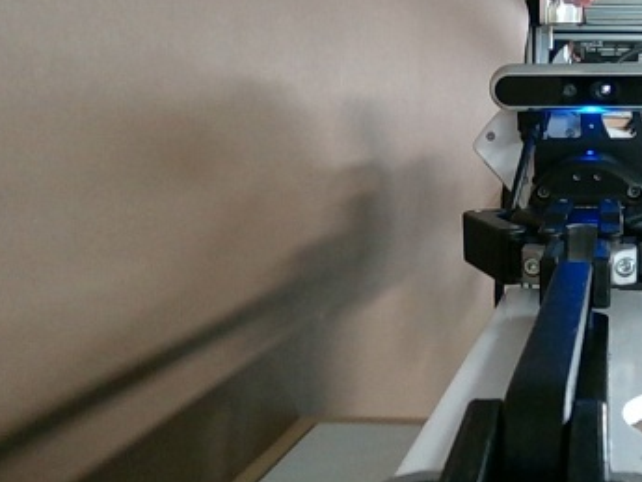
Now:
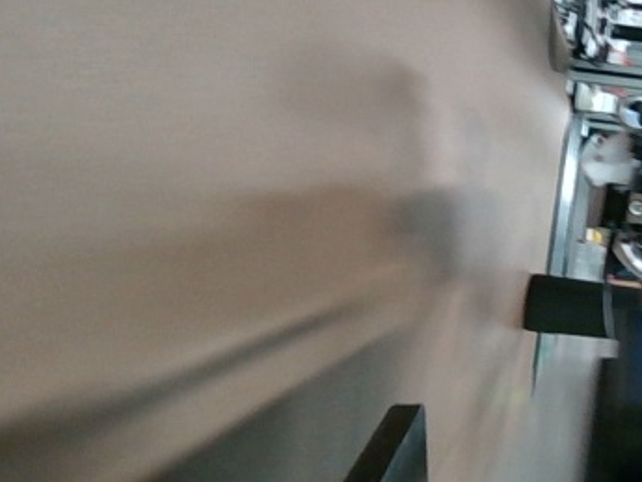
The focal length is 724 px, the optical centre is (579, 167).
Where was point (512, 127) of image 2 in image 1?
[456, 15]
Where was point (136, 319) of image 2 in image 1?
out of view
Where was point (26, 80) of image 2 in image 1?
out of view
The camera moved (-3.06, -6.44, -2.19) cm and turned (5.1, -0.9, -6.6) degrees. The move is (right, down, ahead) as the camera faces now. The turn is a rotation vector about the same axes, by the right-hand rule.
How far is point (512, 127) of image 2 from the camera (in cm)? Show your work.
In image 1: (456, 15)
Lens distortion: small
Without the rotation = (456, 15) rotated by (-5.1, 0.9, 6.6) degrees = (484, 69)
Shift in y = 69 - 127 = -58 px
Pixels from centre = 69 - 167 = -98 px
Depth = (focal length * move down - pixels from centre * move ahead) / shift = (724 * (-6.44) - (-98) * (-2.19)) / (-58) = (-4662.56 - 214.62) / (-58) = -4877.18 / (-58) = 84.1 cm
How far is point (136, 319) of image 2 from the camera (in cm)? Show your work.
In image 1: out of view, so can't triangulate
Depth ≈ 20.2 cm
